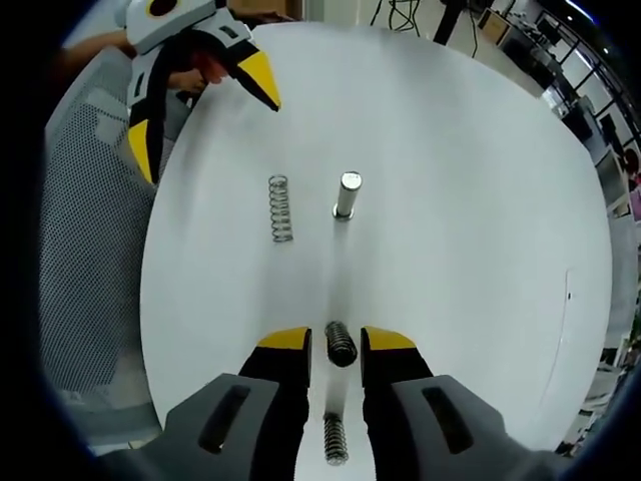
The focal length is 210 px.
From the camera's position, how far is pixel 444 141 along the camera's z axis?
0.622ft

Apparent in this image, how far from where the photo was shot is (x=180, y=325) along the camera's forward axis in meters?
0.144

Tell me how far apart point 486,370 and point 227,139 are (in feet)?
1.172

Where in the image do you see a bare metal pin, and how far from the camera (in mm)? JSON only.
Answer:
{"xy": [347, 193], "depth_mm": 117}

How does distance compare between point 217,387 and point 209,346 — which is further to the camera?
point 209,346

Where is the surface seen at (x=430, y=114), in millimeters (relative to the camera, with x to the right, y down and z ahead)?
(119, -144, 198)

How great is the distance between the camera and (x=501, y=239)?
168 millimetres

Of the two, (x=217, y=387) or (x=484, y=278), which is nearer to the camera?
(x=217, y=387)

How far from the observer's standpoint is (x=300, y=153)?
18.0 centimetres

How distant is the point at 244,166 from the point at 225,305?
12.2 centimetres

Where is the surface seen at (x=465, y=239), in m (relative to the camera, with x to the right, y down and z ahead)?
(0.126, 0.002, 0.166)

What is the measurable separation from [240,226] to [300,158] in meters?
0.079

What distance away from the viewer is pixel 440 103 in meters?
0.204

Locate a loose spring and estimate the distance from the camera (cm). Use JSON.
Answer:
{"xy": [280, 207], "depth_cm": 16.8}

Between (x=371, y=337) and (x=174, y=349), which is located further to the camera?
(x=174, y=349)

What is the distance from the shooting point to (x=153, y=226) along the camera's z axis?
0.164m

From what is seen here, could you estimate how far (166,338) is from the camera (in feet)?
0.461

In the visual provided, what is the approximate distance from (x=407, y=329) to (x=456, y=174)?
155mm

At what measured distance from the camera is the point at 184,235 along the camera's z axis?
0.532 feet
